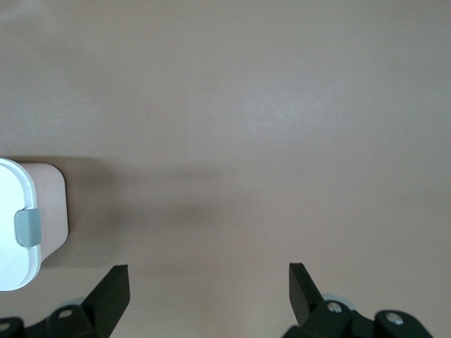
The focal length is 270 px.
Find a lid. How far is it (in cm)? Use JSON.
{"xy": [19, 213], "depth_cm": 45.9}
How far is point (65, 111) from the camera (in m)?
0.582
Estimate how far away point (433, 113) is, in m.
0.562
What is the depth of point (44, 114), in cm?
58.3
